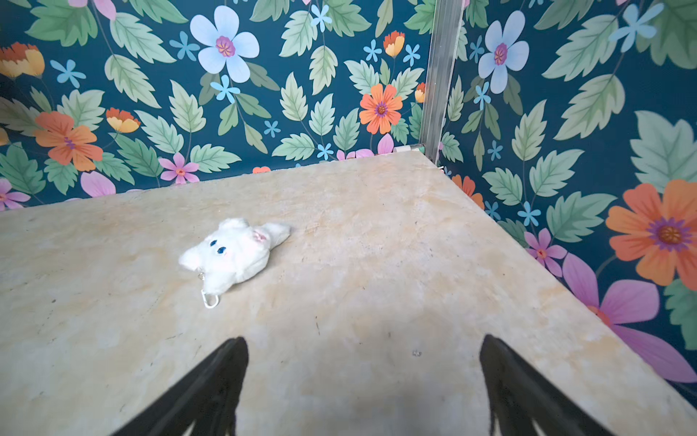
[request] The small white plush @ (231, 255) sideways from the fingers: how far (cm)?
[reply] 12.5 centimetres to the left
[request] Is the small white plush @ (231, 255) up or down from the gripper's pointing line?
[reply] down
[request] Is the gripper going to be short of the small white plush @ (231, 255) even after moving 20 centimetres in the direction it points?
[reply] nope
